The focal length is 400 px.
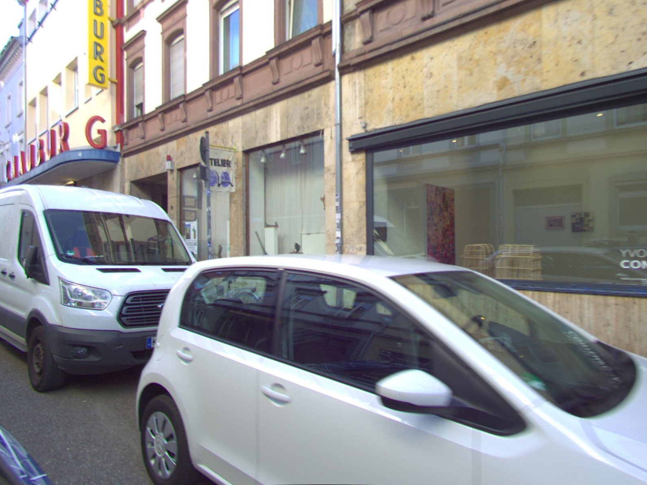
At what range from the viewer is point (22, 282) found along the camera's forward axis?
468 centimetres

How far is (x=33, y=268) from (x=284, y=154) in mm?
5026

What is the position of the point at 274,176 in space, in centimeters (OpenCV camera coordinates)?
(-115, -151, 943)

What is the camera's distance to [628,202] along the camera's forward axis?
854cm

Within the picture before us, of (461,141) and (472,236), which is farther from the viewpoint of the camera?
(472,236)

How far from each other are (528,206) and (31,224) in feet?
32.5

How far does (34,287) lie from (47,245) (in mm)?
1137

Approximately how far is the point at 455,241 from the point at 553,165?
295 centimetres

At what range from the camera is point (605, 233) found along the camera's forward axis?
882 centimetres

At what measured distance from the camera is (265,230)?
31.4ft

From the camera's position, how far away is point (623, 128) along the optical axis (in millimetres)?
8639

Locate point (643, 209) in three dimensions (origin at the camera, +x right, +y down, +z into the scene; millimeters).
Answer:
(6694, -663, 8382)

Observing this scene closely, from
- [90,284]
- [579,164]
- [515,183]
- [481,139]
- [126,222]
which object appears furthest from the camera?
[515,183]

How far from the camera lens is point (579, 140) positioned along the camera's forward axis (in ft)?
30.1

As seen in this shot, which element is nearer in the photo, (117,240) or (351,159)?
(117,240)

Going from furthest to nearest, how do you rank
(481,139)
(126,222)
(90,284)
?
1. (481,139)
2. (126,222)
3. (90,284)

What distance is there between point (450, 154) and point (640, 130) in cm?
383

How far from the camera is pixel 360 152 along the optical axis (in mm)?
6756

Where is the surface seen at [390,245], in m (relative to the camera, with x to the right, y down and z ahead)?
(1.20, 0.06, 7.26)

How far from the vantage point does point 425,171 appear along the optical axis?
27.9 feet

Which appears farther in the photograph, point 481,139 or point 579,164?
point 579,164

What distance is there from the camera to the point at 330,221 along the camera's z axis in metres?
8.12

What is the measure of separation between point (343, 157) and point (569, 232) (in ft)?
19.5
